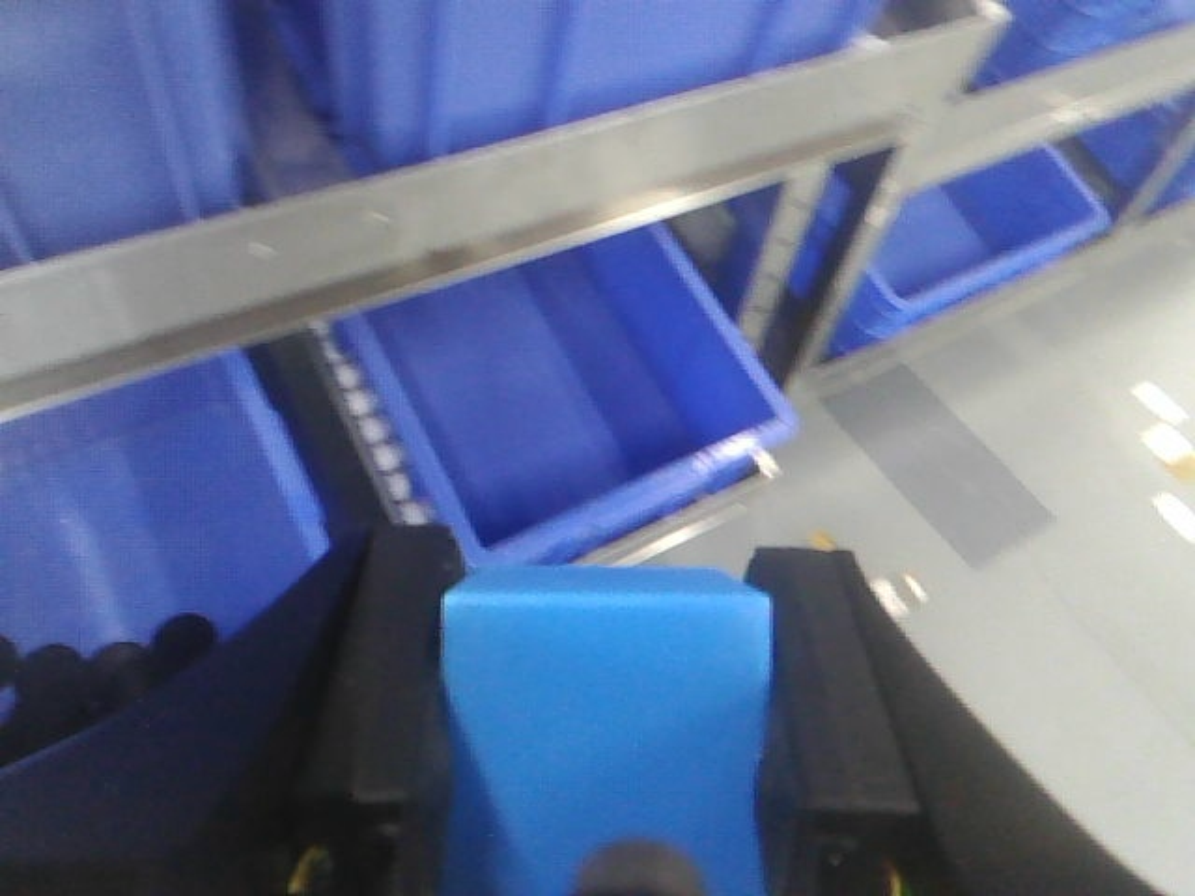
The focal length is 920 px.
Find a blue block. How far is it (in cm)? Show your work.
Location: (607, 689)
Opposite edges: (606, 570), (606, 842)
Span in pixels = 842 - 570 = 272 px
True span ≈ 3.0 cm
Depth = focal length × true span / span in pixels = 920 × 3.0 / 272 = 10.1 cm
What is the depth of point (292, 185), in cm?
49.0
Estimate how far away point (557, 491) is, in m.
0.947
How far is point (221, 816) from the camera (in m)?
0.064
